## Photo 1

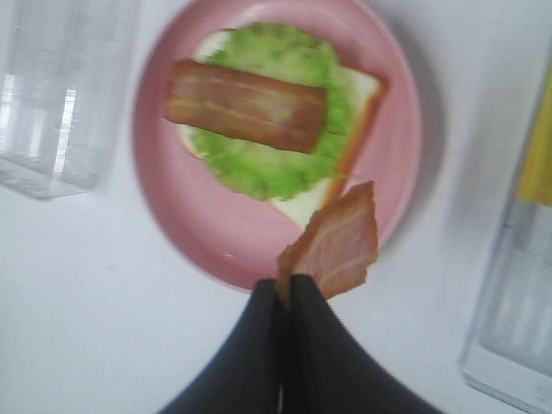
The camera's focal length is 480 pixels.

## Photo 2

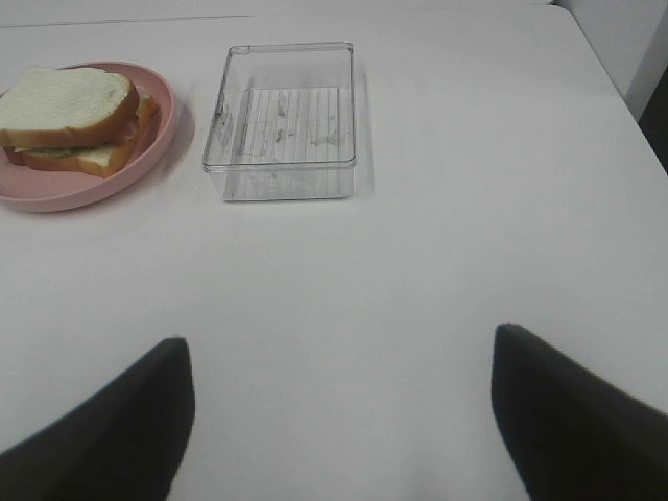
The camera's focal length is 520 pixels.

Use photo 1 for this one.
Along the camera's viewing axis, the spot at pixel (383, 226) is 28.7 centimetres out.
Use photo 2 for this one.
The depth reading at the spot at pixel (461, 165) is 49.6 centimetres.
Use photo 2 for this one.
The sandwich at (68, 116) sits 48.1 centimetres from the camera.
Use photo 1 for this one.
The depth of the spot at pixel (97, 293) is 40.9 centimetres.
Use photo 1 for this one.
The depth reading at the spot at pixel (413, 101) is 27.1 centimetres.
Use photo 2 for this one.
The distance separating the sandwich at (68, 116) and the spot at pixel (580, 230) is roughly 46.3 centimetres.
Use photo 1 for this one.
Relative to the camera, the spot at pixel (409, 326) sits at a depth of 30.9 centimetres.
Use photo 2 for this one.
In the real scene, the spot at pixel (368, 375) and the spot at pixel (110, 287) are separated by 22.1 centimetres, point to point.
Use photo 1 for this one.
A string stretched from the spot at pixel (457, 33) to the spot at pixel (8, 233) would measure 41.1 centimetres.
